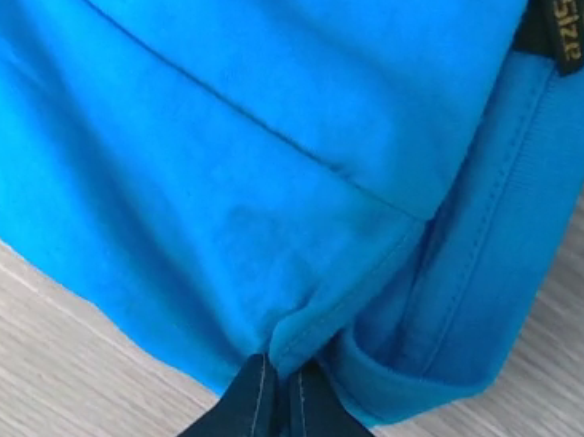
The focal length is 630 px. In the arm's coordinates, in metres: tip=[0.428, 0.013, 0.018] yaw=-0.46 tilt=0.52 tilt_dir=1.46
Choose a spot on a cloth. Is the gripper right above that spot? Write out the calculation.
Cloth: at (265, 133)
Going straight down, the gripper lands at: (286, 363)
Offset right in the picture ≈ -0.003 m
Offset up in the picture ≈ 0.056 m
Picture right, in the arm's axes = (cos(yaw), sin(yaw)) = (cos(-0.46), sin(-0.46)) = (0.896, -0.444)
Picture up, in the arm's axes = (-sin(yaw), cos(yaw)) = (0.444, 0.896)
Move = offset right * picture right + offset up * picture up = -0.003 * (0.896, -0.444) + 0.056 * (0.444, 0.896) = (0.022, 0.052) m
Target = tip + move = (0.428, 0.013) + (0.022, 0.052) = (0.450, 0.065) m
Length of the move = sqrt(0.022^2 + 0.052^2) = 0.056 m
Lined up (within 0.02 m)? 0.056 >= 0.02, so no
